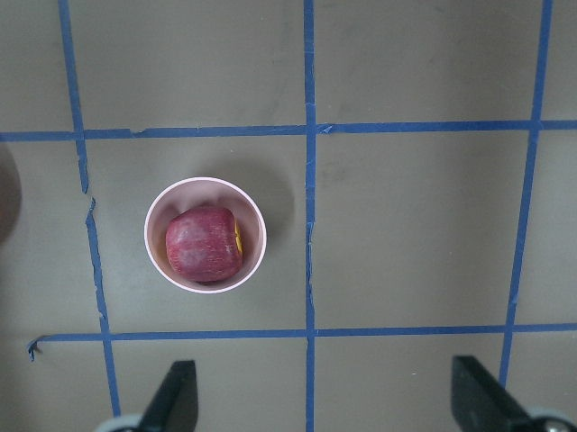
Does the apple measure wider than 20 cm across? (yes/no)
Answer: No.
